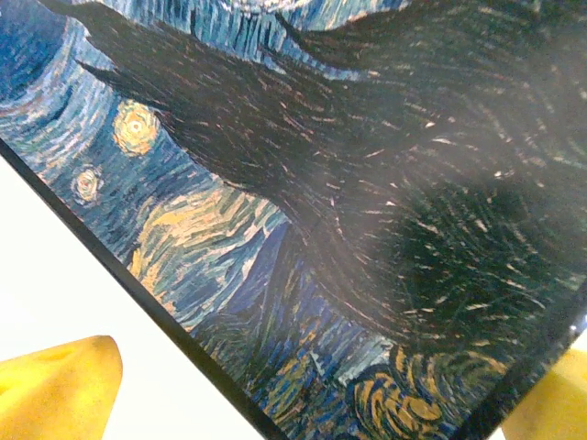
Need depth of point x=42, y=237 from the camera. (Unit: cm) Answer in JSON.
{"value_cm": 22.6}
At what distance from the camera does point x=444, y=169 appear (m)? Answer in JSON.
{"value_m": 0.069}
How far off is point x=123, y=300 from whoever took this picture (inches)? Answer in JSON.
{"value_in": 7.8}
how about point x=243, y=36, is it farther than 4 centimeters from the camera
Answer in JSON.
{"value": true}
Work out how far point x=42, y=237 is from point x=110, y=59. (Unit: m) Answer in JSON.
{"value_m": 0.176}
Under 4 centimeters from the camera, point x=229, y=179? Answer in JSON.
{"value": false}
